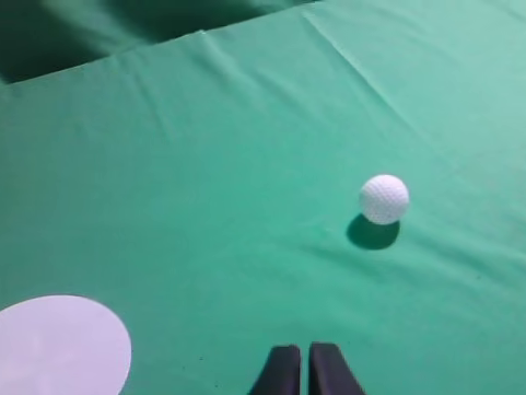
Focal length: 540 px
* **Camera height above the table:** 13 in
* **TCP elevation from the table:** 9 in
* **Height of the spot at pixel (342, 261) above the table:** 0 in
